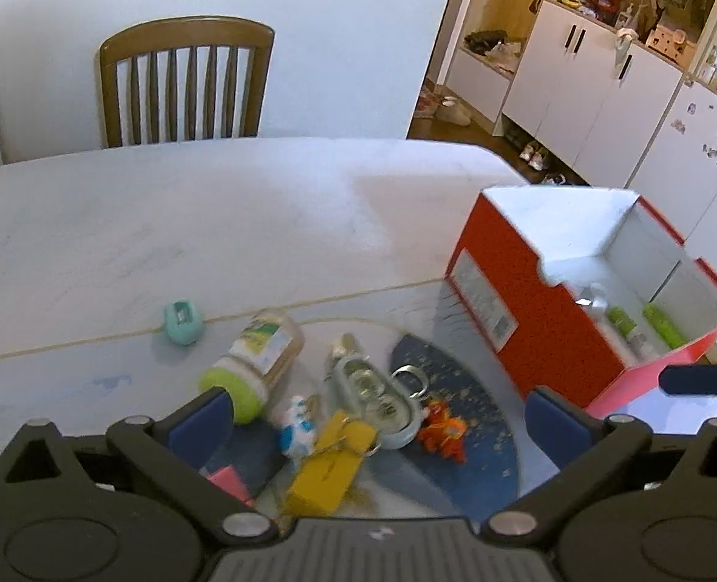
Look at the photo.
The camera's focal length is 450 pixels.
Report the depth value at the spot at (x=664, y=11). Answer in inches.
63.6 inches
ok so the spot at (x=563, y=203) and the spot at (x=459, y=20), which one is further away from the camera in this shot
The spot at (x=459, y=20)
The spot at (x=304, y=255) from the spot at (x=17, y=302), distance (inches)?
11.0 inches
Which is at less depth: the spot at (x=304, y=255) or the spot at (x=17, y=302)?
The spot at (x=17, y=302)
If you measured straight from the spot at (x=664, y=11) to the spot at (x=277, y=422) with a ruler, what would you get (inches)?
102.3 inches
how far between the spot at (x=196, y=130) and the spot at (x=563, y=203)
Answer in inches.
39.7 inches
